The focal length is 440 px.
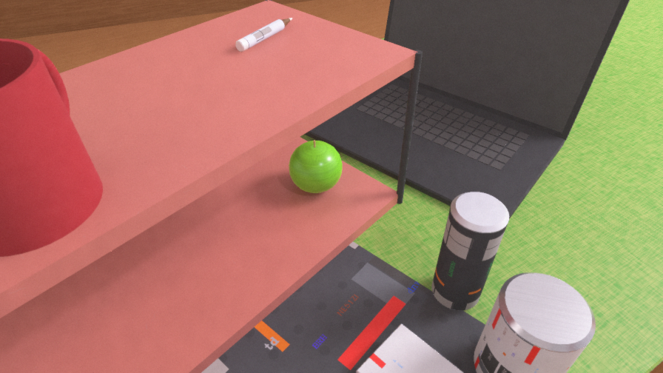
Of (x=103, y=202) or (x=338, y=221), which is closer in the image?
(x=103, y=202)

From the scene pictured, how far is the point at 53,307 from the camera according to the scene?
468 millimetres

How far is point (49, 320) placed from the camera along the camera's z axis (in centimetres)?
45.7

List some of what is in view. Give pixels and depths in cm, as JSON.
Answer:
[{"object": "marker", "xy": [261, 34], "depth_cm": 47.4}, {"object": "can", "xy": [534, 327], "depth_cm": 34.1}, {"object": "laptop", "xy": [480, 93], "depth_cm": 74.6}, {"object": "mug", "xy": [39, 155], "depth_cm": 24.1}]

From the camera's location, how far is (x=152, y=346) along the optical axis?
17.06 inches

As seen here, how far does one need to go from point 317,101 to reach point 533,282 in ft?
0.795

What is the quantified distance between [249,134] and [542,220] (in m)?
0.420

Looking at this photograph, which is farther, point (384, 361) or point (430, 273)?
point (430, 273)

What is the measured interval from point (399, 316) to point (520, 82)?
443 millimetres

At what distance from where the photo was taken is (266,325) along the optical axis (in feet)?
1.532

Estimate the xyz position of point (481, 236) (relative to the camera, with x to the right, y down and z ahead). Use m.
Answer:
(0.135, 0.045, 0.392)

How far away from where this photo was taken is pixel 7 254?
26.0cm

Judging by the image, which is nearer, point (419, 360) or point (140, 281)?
point (419, 360)

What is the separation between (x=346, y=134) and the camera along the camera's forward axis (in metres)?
0.706

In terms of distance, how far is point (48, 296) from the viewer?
0.479m

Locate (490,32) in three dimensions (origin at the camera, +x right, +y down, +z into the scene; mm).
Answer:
(254, -246, 696)

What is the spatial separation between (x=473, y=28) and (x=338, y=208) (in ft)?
1.269

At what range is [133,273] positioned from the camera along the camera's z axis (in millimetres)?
500
